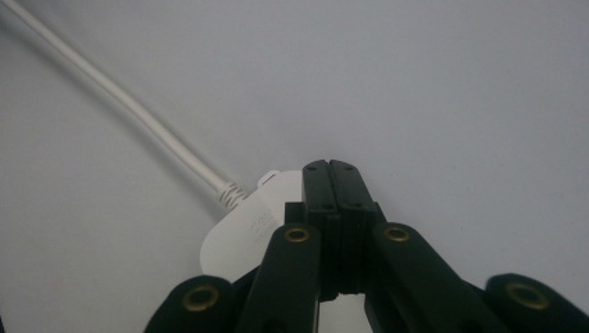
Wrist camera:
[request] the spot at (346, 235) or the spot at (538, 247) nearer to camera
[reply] spot at (346, 235)
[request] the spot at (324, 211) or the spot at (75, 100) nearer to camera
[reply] spot at (324, 211)
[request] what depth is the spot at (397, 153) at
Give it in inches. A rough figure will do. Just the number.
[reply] 8
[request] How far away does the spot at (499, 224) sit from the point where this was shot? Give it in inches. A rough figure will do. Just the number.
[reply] 7
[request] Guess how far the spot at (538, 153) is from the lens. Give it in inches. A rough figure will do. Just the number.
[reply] 8
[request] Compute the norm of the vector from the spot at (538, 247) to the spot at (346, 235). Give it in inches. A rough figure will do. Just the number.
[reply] 6
